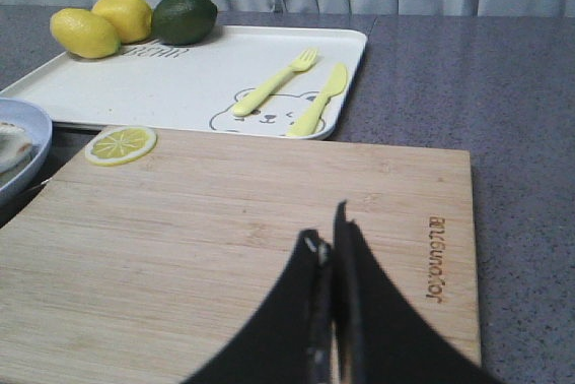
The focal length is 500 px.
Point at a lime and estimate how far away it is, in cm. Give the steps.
Location: (184, 18)
Opposite edges: (152, 17), (215, 17)
Size in the image = 215 - 152 = 63 px
True size: about 7.9 cm
Depth = focal length * true size / size in the image = 500 * 7.9 / 63 = 62.7 cm
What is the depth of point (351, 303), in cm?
8.2
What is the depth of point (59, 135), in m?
0.50
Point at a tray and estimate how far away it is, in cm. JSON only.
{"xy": [158, 84], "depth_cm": 56.8}
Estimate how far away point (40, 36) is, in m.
0.73
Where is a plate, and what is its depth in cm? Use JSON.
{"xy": [16, 112], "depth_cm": 48.3}
